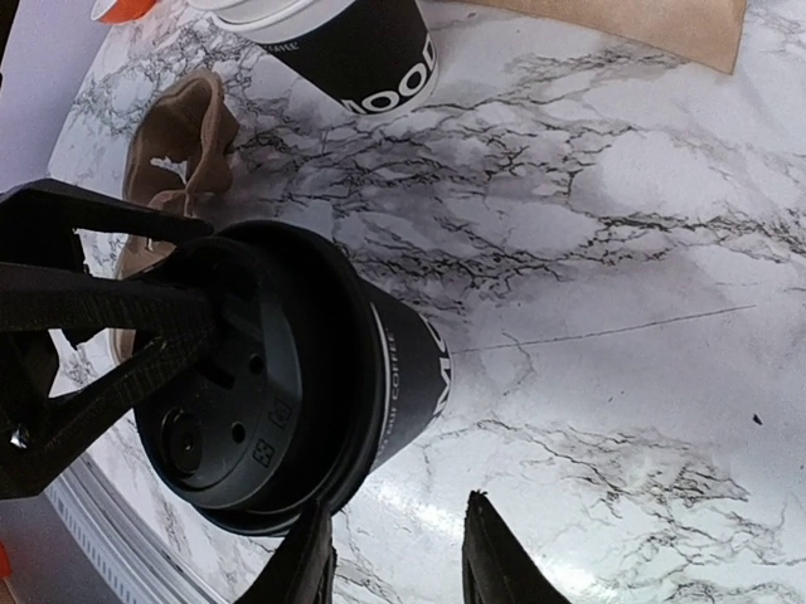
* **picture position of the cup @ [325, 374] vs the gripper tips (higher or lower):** higher
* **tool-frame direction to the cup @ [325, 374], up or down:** up
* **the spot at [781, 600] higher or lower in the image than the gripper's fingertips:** lower
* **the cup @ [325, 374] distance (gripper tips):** 0.04 meters
